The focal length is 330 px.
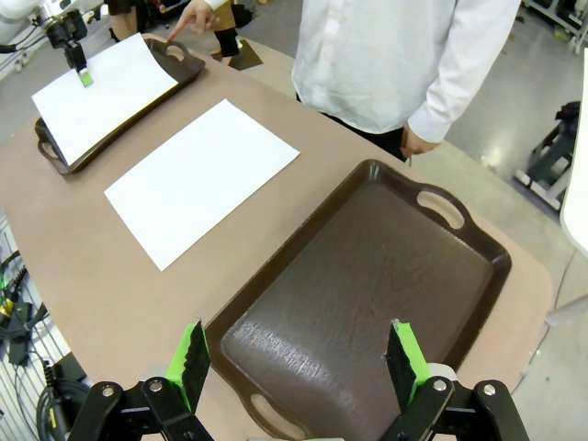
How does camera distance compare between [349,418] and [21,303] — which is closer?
[349,418]

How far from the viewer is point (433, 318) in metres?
0.418

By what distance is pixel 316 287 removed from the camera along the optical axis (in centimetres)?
44.4

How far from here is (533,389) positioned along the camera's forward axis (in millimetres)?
1114

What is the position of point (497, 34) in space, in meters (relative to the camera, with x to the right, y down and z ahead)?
(0.323, -0.313, 0.395)

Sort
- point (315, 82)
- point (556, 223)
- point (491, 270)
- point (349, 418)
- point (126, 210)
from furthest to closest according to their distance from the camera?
1. point (556, 223)
2. point (315, 82)
3. point (126, 210)
4. point (491, 270)
5. point (349, 418)

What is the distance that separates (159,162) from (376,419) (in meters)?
0.537

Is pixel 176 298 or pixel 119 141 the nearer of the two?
pixel 176 298

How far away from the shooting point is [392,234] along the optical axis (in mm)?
477

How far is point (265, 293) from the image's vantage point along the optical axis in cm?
44.2

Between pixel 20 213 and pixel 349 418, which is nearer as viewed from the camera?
pixel 349 418

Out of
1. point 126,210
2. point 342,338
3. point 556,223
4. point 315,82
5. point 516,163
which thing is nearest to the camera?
point 342,338

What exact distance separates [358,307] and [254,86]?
0.479m

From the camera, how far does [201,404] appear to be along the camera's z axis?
37.9 centimetres

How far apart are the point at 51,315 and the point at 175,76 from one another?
559 mm

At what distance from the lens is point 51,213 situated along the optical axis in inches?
20.44

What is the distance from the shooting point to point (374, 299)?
433 mm

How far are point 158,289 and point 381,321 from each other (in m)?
0.318

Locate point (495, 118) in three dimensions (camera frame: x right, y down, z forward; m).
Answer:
(1.338, -0.746, 1.858)

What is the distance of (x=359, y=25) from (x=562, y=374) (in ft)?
5.619

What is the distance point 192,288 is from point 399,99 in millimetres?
520

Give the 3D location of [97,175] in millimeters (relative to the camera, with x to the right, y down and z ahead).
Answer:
(-380, -104, 554)

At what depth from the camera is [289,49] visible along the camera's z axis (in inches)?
82.42
